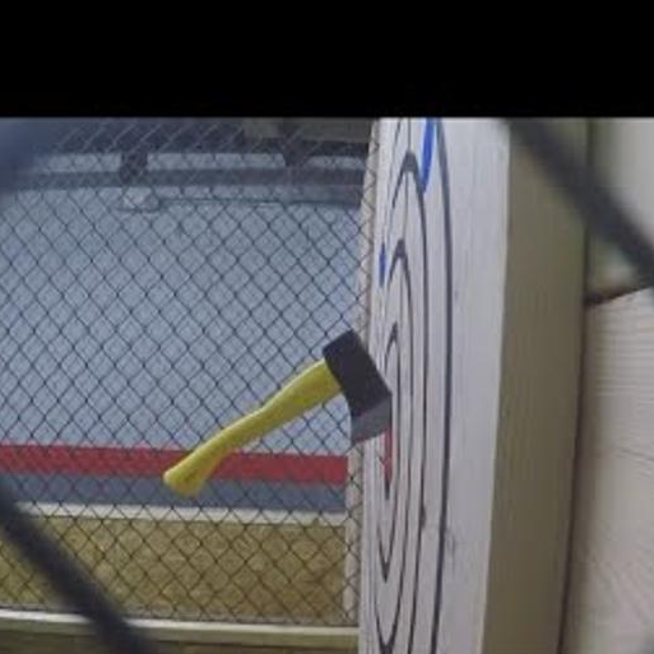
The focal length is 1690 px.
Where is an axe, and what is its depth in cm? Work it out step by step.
Location: (295, 403)
Edge pixels: (165, 477), (376, 367)
Size in pixels = √((376 - 165)² + (477 - 367)²) = 238 px
True size ≈ 34.2 cm
Distance from the camera = focal length × true size / size in pixels = 1690 × 34.2 / 238 = 242.8 cm
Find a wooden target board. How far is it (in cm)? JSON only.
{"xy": [467, 398], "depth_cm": 212.0}
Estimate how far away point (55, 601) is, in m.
2.20
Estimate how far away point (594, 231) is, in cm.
190.3
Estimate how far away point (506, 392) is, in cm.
194.9
